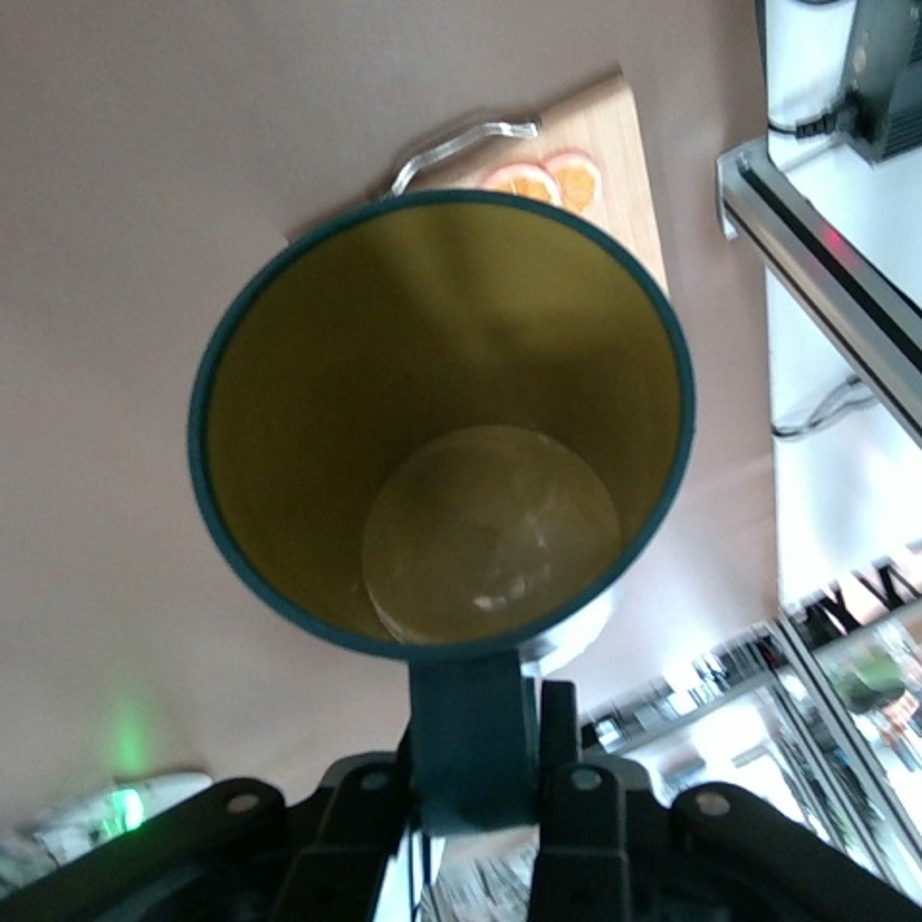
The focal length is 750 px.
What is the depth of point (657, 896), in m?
0.108
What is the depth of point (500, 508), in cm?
17.4
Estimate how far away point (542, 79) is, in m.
0.459
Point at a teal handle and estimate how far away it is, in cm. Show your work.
Location: (471, 705)
Opposite edges: (411, 747), (535, 738)
Size in the image = √((535 − 411)² + (747 − 738)²) = 124 px
Physical size ≈ 1.9 cm
Depth = focal length × physical size / size in the image = 750 × 1.9 / 124 = 11.5 cm
